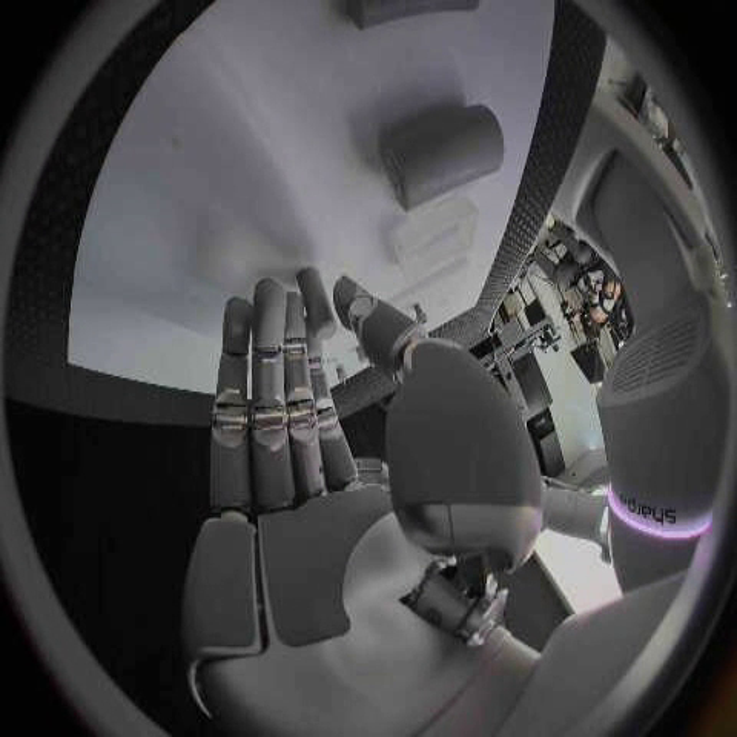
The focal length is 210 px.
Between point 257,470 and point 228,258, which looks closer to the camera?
point 257,470

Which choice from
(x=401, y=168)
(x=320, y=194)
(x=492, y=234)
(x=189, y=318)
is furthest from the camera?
(x=492, y=234)

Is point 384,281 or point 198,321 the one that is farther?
point 384,281

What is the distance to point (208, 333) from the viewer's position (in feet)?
0.46

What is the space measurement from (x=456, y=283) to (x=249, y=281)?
22.2 cm

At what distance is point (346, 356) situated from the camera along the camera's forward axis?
29.8cm

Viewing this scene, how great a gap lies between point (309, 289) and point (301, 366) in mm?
42

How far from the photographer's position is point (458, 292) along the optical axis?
0.26m

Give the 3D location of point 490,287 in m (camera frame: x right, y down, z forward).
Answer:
(0.224, -0.111, 0.311)

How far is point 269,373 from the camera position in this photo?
0.09m

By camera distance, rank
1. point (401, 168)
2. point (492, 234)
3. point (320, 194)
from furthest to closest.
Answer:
point (492, 234) > point (320, 194) > point (401, 168)

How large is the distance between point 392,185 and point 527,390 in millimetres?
1524

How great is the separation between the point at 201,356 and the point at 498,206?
0.30 metres

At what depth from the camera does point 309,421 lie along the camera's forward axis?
9.4cm

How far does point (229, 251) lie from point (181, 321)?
0.211 feet

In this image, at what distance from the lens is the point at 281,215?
0.10m

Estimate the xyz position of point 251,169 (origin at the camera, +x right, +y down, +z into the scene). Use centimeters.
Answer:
(-5.1, -7.3, 7.0)

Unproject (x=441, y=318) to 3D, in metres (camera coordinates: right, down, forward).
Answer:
(0.131, -0.064, 0.324)

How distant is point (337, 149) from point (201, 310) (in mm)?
122

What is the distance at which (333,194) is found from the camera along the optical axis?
100 millimetres

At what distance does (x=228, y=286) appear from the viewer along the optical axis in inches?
4.56

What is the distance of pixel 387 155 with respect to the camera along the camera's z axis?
80 mm

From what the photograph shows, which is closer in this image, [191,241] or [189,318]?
[191,241]
